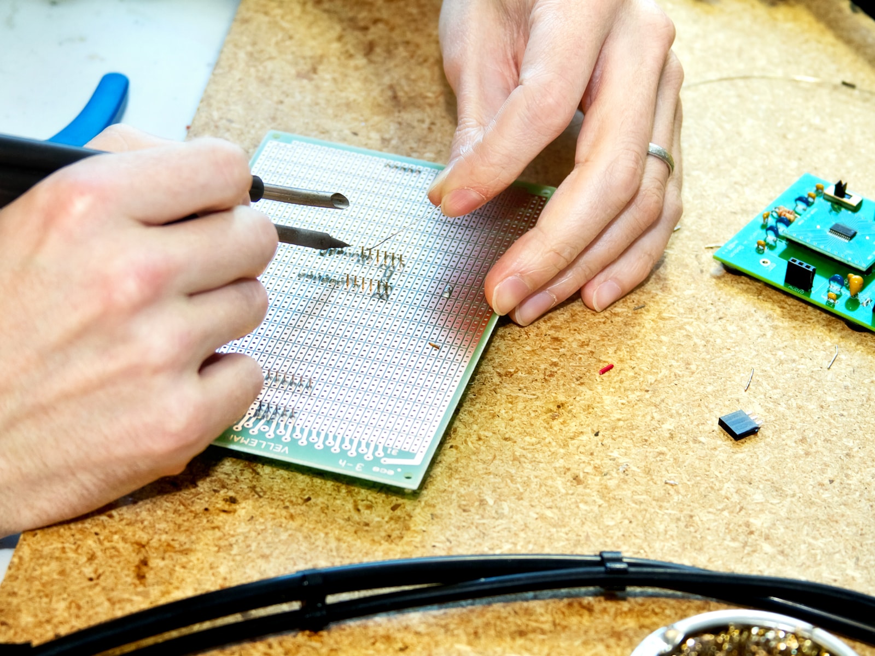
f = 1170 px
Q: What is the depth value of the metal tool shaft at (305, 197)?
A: 38.8 centimetres
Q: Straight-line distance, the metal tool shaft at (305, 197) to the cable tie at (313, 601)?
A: 13.1 centimetres
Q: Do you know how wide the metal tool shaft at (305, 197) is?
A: 0.5 centimetres
